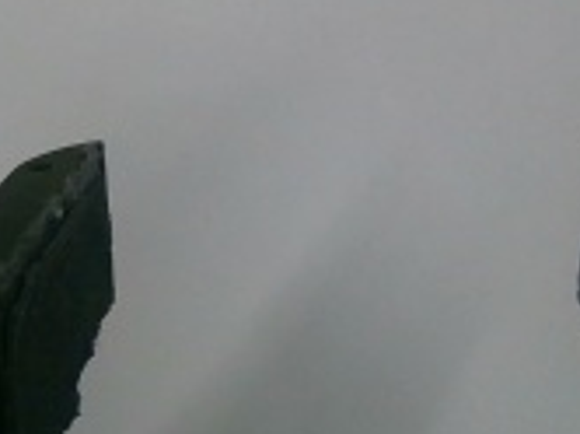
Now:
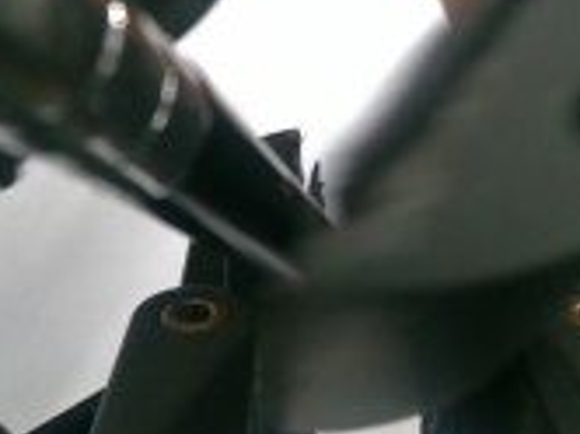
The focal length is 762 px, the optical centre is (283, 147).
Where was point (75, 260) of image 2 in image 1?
[512, 29]
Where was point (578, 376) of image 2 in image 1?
on the gripper
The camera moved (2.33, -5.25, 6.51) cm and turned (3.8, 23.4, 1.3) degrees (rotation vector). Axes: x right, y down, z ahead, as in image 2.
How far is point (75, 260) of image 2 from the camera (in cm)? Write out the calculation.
In image 1: (512, 29)
Lens distortion: small
Corrected for the turn = (512, 29) rotated by (-3.8, -23.4, -1.3) degrees = (191, 83)
Parallax in y = 83 − 260 = -177 px
Pixels from centre = 83 − 147 = -64 px
Depth = (focal length × move down − pixels from centre × move ahead) / parallax = (762 × (-5.25) − (-64) × 6.51) / (-177) = (-4000.5 − (-416.64)) / (-177) = -3583.86 / (-177) = 20.2 cm
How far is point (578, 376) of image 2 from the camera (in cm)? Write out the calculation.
In image 1: it moves with the camera, so can't triangulate
Depth ≈ 6.4 cm
